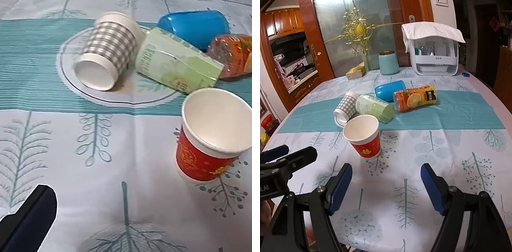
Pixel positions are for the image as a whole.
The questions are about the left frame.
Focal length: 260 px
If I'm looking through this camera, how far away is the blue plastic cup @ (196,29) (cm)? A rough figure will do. Close to 37 centimetres.
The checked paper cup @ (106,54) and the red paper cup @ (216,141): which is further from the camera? It would be the checked paper cup.
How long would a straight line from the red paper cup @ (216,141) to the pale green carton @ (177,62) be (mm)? ~126 millimetres
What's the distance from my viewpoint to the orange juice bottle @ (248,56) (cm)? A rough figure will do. That's 34 centimetres.
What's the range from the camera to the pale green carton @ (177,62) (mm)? About 299 millimetres from the camera.
